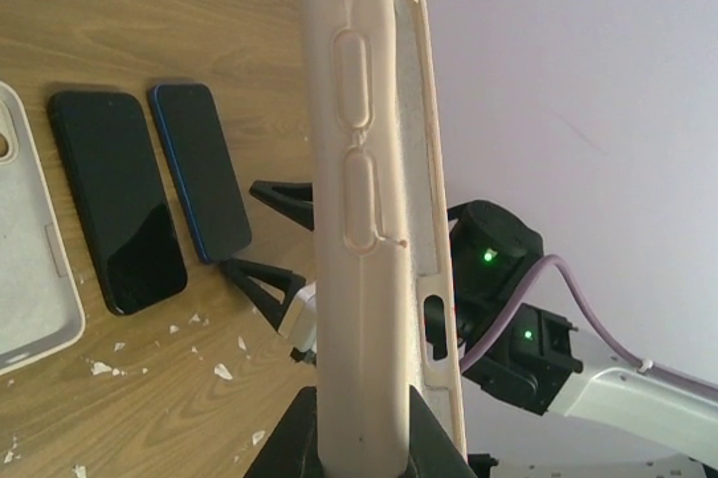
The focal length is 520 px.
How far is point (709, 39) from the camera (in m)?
0.645
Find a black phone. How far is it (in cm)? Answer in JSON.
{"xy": [100, 129], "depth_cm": 33.6}
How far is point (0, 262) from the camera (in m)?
0.269
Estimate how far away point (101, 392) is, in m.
0.313
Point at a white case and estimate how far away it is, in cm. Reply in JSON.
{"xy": [8, 310], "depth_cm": 26.7}
